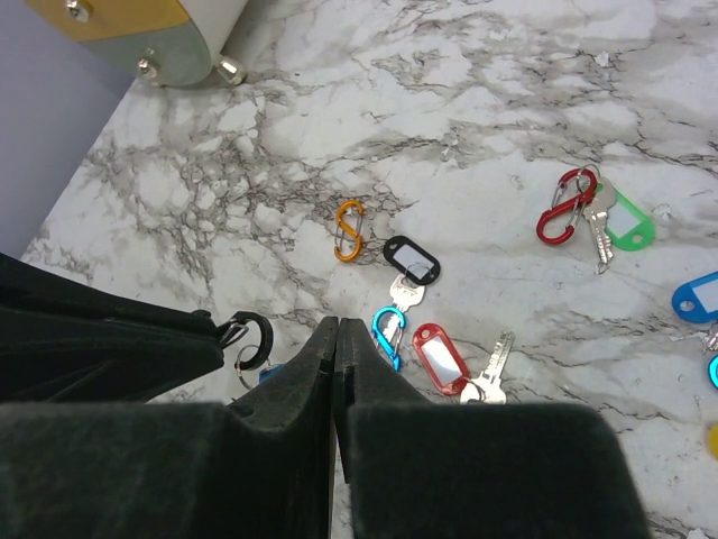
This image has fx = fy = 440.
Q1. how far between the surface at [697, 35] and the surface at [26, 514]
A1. 14.7 inches

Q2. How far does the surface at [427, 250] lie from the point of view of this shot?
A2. 12.0 inches

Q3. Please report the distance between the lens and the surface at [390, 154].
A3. 13.9 inches

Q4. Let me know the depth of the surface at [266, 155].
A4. 16.7 inches

